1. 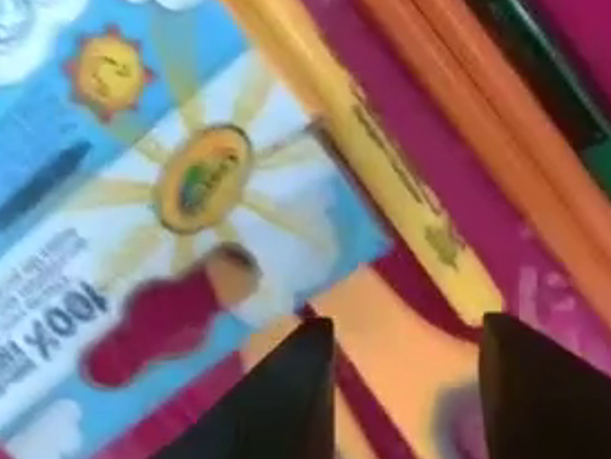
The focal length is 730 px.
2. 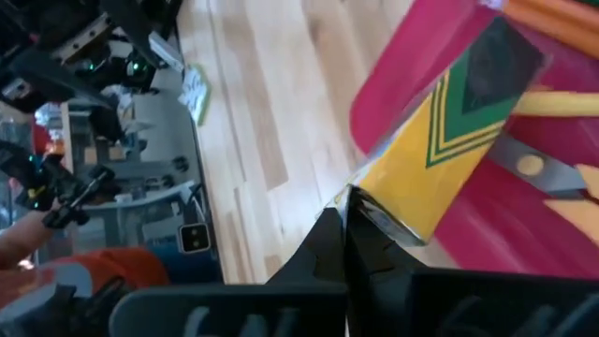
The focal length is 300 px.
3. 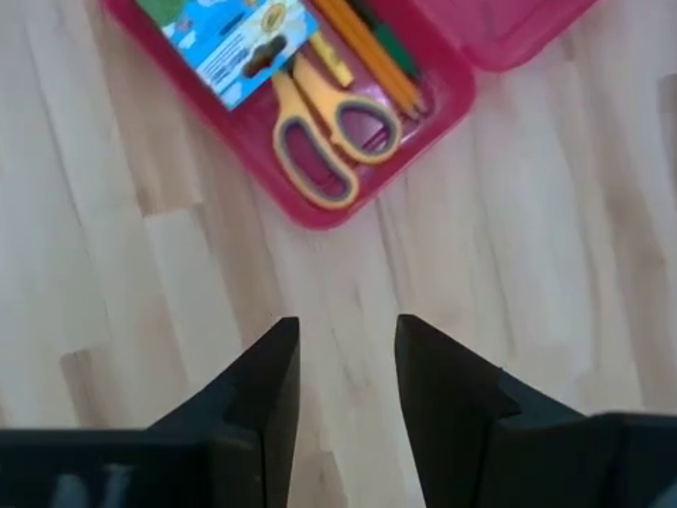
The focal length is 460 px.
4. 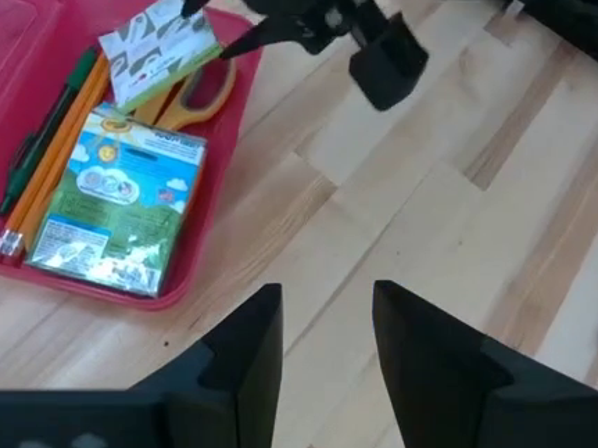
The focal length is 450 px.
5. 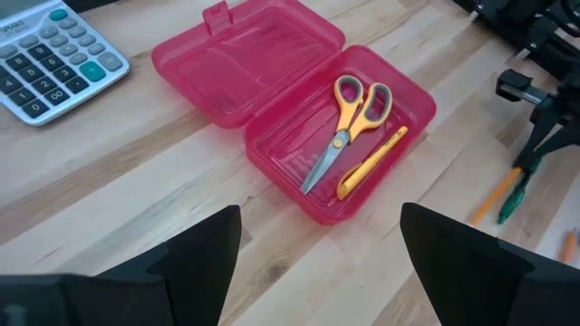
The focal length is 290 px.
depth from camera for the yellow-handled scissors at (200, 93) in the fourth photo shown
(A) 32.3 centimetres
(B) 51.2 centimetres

A

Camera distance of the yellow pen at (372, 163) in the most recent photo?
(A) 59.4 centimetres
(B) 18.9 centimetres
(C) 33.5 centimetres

C

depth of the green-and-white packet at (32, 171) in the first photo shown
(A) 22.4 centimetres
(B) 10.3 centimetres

B

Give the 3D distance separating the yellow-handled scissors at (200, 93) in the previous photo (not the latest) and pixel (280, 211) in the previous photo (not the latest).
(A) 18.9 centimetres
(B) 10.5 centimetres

B

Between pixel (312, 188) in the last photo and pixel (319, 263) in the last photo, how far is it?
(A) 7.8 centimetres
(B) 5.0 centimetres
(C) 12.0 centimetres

A

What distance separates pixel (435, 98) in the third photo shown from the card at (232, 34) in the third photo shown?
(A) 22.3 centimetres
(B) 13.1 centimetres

B

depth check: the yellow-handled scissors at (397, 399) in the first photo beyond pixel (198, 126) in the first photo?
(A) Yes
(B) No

A

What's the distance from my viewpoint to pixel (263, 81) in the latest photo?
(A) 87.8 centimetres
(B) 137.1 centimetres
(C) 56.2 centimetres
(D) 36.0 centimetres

D

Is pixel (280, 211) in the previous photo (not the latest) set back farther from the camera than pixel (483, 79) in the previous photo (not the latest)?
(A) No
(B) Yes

A

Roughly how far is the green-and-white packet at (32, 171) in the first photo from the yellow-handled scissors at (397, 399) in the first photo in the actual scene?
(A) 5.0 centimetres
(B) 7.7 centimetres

B

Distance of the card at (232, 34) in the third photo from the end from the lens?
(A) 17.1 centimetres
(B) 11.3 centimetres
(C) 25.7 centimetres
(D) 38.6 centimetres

C

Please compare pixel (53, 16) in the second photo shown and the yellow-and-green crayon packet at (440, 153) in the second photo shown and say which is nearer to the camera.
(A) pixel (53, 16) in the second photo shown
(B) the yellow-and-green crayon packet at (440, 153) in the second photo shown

B

